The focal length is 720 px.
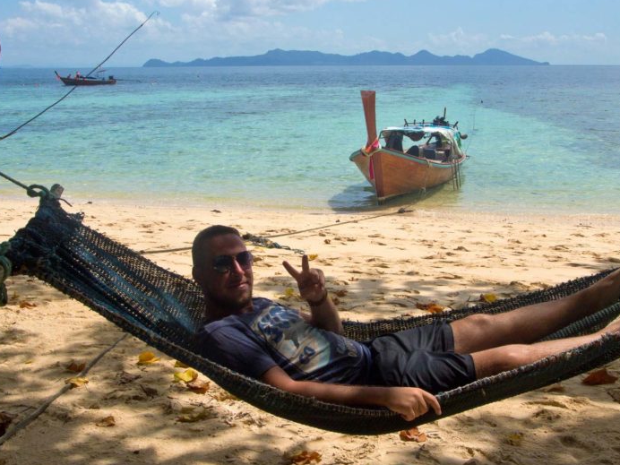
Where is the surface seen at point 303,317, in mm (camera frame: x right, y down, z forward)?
(-23, 302, 2548)

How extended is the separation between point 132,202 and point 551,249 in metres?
6.72

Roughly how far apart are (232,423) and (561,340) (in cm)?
120

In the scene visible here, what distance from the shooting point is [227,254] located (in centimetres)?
244

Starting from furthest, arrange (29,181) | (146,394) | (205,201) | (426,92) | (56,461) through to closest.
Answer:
1. (426,92)
2. (29,181)
3. (205,201)
4. (146,394)
5. (56,461)

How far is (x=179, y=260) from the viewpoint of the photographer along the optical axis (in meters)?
5.35

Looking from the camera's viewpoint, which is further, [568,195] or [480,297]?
[568,195]

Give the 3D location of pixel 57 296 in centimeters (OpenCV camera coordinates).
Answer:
(-141, 36, 409)

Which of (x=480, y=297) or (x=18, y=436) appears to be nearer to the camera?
(x=18, y=436)

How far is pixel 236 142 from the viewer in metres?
19.0

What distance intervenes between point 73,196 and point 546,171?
28.4 feet

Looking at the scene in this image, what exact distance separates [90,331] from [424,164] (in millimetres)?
7924

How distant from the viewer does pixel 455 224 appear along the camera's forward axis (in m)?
8.27

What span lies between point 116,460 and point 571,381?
1.82 metres

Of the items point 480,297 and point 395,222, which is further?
point 395,222

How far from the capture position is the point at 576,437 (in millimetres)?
2428

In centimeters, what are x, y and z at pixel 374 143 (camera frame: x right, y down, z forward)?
(98, -135, 1086)

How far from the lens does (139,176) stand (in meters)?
13.5

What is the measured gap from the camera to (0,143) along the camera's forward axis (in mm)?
19910

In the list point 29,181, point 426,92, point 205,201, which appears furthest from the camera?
point 426,92

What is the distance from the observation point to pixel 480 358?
2256 millimetres

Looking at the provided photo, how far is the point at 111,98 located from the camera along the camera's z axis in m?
40.5

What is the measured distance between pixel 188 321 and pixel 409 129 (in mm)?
10026
